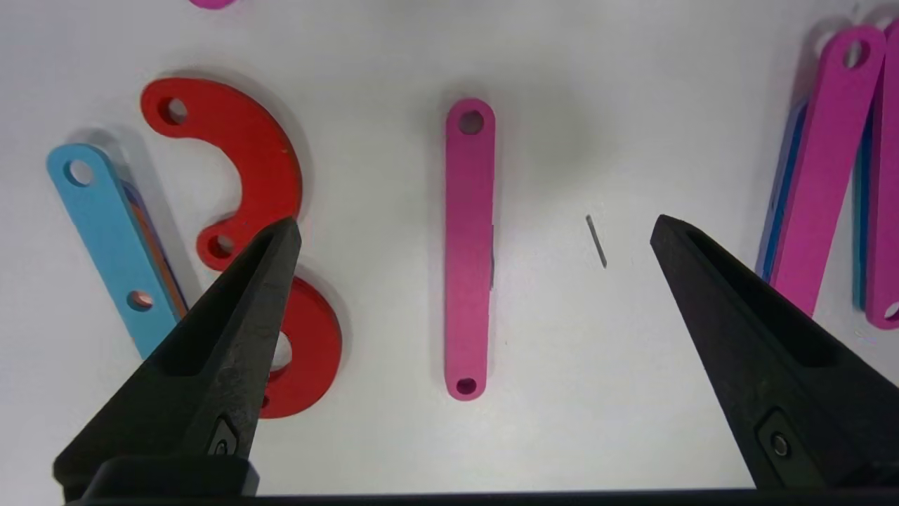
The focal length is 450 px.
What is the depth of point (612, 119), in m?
0.170
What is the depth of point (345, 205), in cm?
17.6
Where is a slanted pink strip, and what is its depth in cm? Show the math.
Position in the image: (469, 245)
Edge pixels: (444, 249), (493, 249)
Size in pixels = 493 - 444 = 49 px
Real size ≈ 1.9 cm
Depth = focal length · real size / size in pixels = 450 · 1.9 / 49 = 17.4 cm
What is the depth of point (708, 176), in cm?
18.0
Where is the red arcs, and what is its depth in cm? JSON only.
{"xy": [246, 176], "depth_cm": 16.2}
